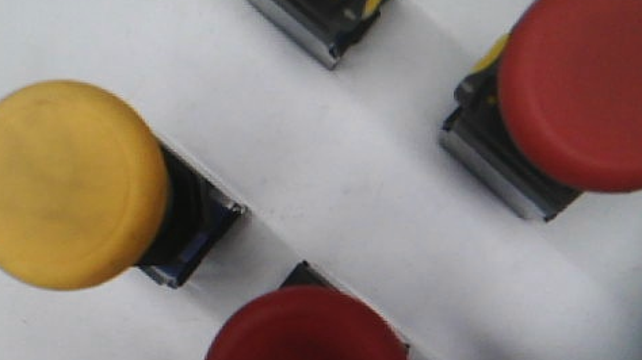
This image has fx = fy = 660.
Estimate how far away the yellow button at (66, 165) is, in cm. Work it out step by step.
Real span ≈ 3.7 cm
Endpoints: (66, 81), (66, 288)
Apparent span = 288 - 81 = 207 px
Depth = focal length * real span / apparent span = 660 * 3.7 / 207 = 11.8 cm
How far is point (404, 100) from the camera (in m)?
0.188
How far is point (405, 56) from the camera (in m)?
0.187
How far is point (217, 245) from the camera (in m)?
0.193
